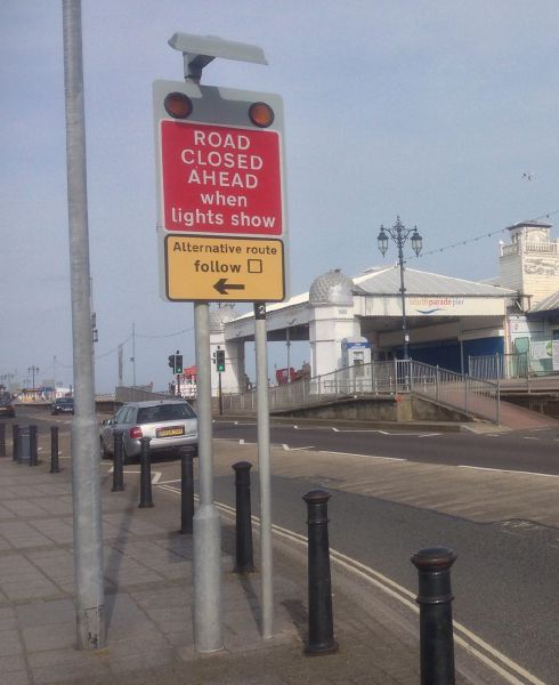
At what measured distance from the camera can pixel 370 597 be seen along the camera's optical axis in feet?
22.0

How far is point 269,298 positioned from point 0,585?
12.3ft

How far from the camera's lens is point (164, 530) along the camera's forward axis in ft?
33.2

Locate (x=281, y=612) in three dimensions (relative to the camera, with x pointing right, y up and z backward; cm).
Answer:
(1, -191, -619)

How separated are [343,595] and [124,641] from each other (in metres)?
1.86

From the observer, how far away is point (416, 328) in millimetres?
50062

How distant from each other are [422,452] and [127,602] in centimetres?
1283

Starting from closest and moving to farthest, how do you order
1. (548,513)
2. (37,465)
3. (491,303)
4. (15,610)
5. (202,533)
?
(202,533)
(15,610)
(548,513)
(37,465)
(491,303)

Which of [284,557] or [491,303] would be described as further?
[491,303]

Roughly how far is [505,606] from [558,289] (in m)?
39.2

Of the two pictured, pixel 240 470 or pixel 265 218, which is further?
pixel 240 470

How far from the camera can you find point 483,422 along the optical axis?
27.0 m

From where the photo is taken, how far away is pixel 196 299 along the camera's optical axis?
213 inches

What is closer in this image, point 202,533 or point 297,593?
point 202,533

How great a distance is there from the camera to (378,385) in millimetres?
33531

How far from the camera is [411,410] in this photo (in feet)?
102

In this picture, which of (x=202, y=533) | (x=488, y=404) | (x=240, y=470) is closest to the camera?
(x=202, y=533)

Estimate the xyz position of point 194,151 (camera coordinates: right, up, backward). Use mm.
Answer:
(-540, 1215, -5555)

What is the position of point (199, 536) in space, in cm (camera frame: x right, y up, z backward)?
(-49, -117, -530)

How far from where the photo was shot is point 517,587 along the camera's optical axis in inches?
279

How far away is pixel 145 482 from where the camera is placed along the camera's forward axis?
12.1 m

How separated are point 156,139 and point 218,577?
8.94 feet

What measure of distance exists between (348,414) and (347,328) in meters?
5.88
